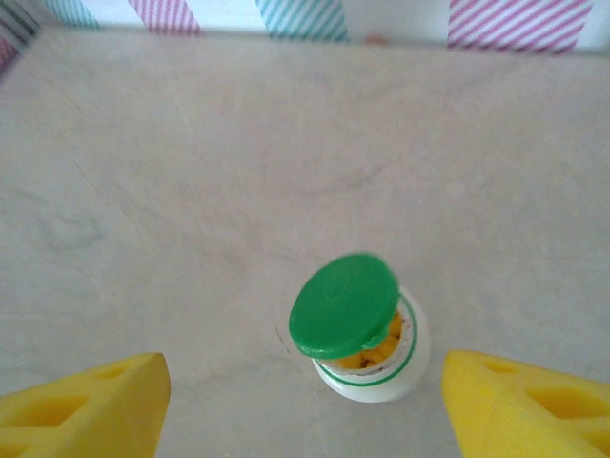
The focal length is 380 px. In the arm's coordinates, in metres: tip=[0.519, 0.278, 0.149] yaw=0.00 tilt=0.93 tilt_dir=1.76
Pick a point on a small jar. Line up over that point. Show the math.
Small jar: at (360, 326)
Going straight down, the gripper lands at: (336, 382)
Gap right in the picture: about 0.012 m
Gap up in the picture: about 0.013 m
Picture right, in the arm's axes = (cos(yaw), sin(yaw)) = (cos(0.00), sin(0.00)) = (1.000, 0.000)
Picture up, in the arm's axes = (-sin(yaw), cos(yaw)) = (0.000, 1.000)
Move = gap right * picture right + gap up * picture up = 0.012 * (1.000, 0.000) + 0.013 * (0.000, 1.000) = (0.012, 0.013) m
New position = tip + move = (0.519, 0.278) + (0.012, 0.013) = (0.531, 0.291) m
Length of the move = sqrt(0.012^2 + 0.013^2) = 0.018 m
Lined up to begin with (within 0.02 m)? 0.018 < 0.02, so yes
